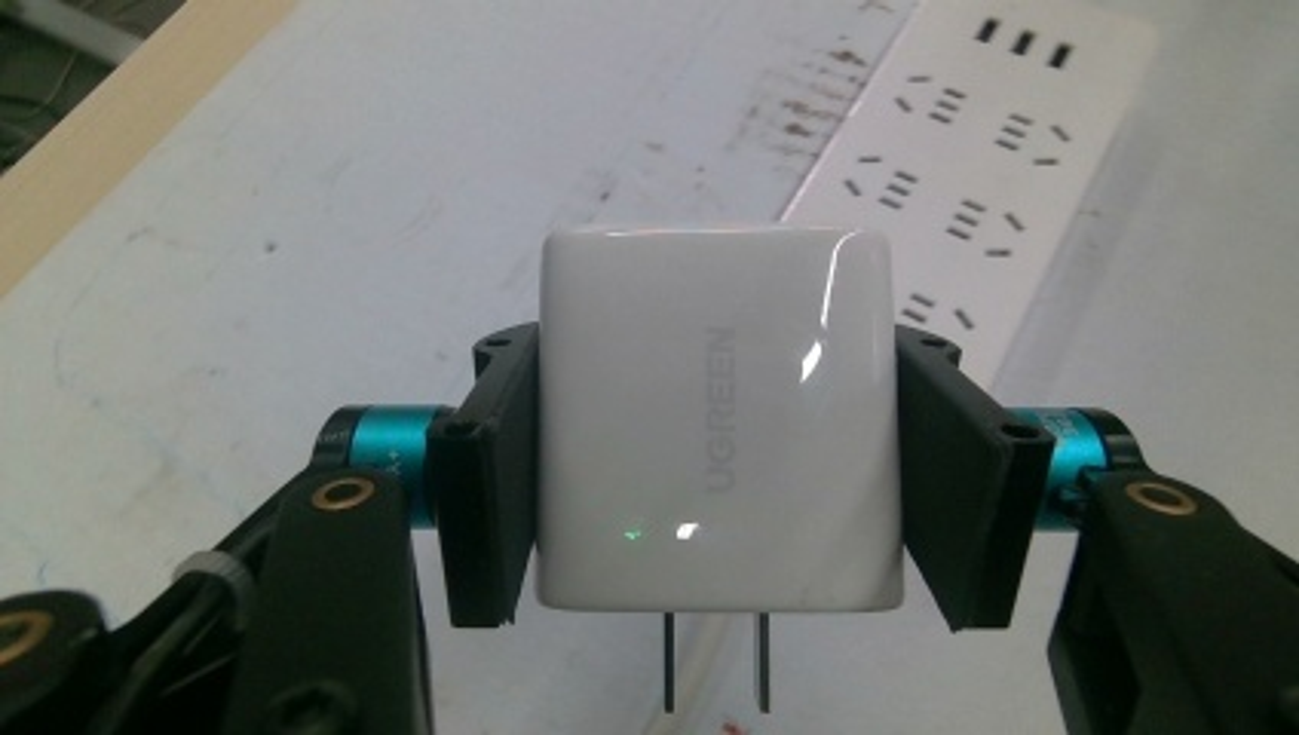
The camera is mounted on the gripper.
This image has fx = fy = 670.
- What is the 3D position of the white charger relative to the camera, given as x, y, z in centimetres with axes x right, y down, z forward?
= (1.0, 1.8, 9.0)
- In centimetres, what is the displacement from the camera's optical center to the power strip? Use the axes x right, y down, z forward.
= (11.2, -7.6, 23.6)
